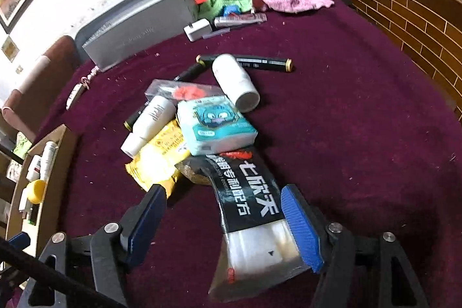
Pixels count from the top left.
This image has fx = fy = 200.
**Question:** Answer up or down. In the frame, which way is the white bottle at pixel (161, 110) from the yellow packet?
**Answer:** Up.

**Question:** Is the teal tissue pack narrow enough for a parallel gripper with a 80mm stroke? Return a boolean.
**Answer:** True

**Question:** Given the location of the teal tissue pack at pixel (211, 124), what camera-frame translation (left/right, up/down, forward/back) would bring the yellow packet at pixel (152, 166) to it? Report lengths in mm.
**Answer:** 57mm to the right / 38mm up / 7mm back.

